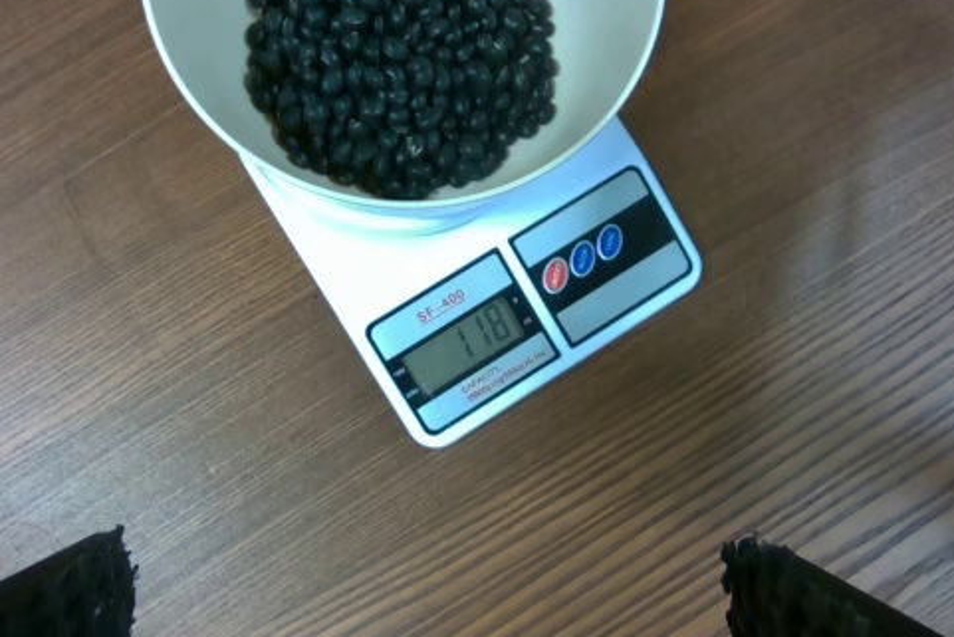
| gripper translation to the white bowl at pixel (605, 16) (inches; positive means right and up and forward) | 2.3, 3.0, 7.7 |
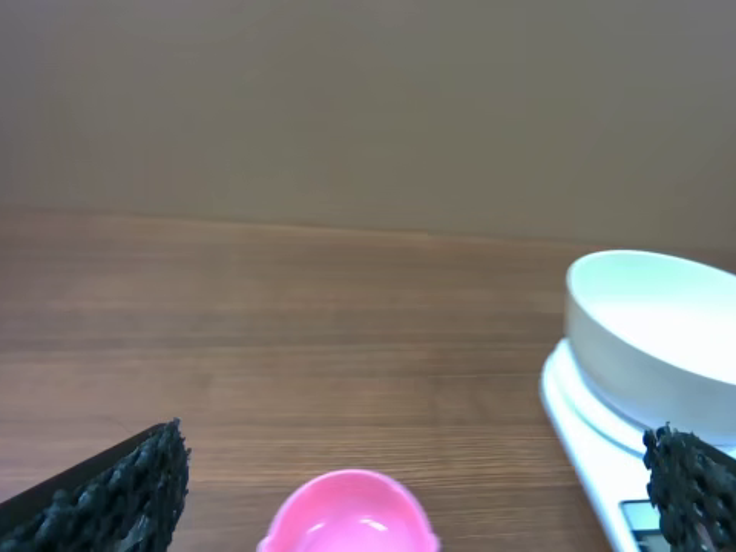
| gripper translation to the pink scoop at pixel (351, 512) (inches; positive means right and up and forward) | -1.5, -5.8, 4.1 |
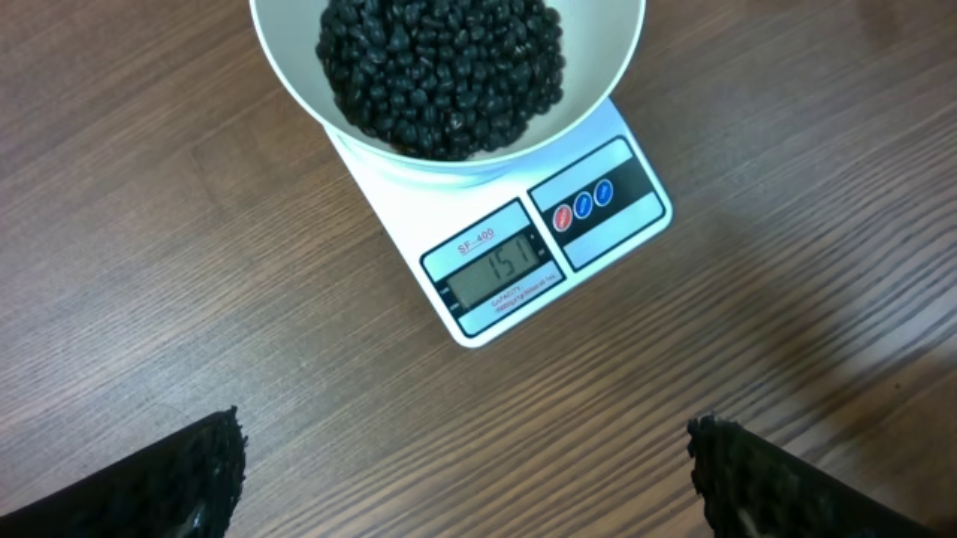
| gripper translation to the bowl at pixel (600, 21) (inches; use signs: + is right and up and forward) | 2.4, 3.1, 7.8 |
